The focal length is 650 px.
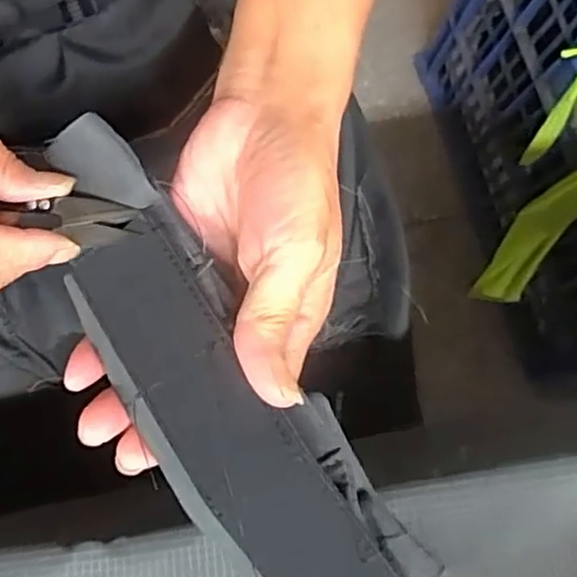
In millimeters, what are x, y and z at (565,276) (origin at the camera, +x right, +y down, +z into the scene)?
(366, -23, 956)

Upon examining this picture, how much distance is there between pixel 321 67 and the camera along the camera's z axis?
24.2 cm

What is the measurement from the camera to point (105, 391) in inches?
8.80

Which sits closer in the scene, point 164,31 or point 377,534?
point 377,534

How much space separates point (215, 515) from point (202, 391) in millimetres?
39

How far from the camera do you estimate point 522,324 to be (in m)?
1.129

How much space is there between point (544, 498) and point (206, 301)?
0.569 feet

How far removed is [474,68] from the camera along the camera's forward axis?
1097mm

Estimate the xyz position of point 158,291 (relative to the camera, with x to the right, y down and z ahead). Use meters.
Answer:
(-0.047, 0.001, 0.226)

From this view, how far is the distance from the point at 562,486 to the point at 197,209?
192 mm

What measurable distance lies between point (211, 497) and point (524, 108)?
0.934 metres

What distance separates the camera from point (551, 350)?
43.11 inches

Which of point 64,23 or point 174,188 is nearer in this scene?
point 174,188

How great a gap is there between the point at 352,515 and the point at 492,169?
40.34 inches

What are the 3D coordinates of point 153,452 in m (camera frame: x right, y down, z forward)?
(-0.046, 0.054, 0.220)

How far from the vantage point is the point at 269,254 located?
0.707ft

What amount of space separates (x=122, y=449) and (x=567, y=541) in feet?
0.621

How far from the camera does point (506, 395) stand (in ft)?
3.692

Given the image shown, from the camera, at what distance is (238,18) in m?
0.257

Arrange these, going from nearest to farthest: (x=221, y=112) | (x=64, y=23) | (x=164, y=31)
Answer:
(x=221, y=112) → (x=64, y=23) → (x=164, y=31)

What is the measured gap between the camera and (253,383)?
0.211 metres

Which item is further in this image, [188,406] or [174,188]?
[174,188]

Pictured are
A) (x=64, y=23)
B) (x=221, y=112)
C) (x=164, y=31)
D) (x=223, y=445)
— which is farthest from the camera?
(x=164, y=31)
